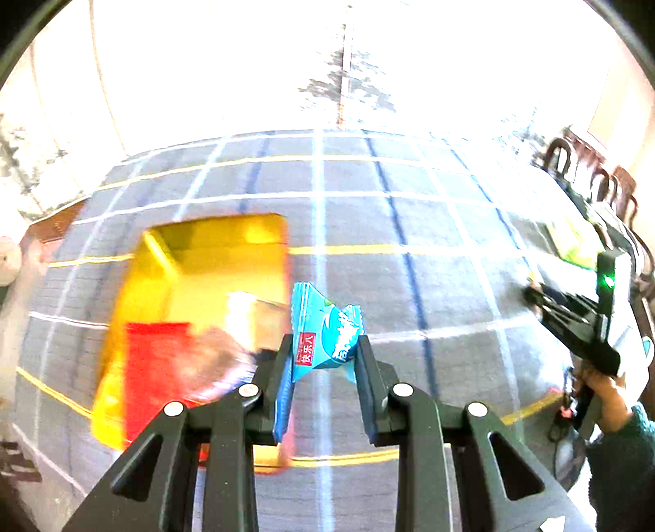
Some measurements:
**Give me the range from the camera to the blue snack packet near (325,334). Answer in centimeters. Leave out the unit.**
11.0

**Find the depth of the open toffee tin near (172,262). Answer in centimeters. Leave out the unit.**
27.4

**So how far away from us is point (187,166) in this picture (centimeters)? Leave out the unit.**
40.5

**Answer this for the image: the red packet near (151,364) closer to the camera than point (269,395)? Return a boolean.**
False

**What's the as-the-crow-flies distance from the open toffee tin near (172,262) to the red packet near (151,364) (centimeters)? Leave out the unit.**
16.6

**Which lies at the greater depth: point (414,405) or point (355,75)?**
point (355,75)

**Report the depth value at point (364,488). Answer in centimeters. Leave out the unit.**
15.1

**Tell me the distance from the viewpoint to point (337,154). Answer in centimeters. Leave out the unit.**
42.3

